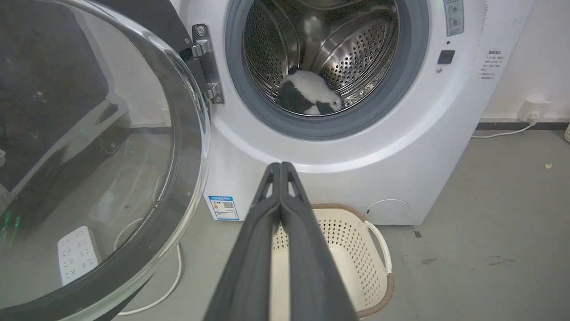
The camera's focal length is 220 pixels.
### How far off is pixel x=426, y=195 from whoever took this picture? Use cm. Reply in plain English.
In camera coordinates, pixel x=426, y=195 has a depth of 53.5 centimetres.

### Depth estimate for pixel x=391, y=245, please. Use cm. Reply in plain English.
The z-distance from the camera to pixel x=391, y=245 is 60.7 centimetres.

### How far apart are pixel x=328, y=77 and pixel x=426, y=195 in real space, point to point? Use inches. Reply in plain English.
The distance separating pixel x=328, y=77 and pixel x=426, y=195 is roughly 18.1 inches.

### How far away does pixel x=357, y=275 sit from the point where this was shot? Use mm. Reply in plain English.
The distance from the camera to pixel x=357, y=275 is 527 millimetres.

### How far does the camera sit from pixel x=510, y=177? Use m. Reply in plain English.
Pixel x=510, y=177 is at a depth of 0.761 metres.

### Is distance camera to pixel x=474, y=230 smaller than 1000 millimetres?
yep

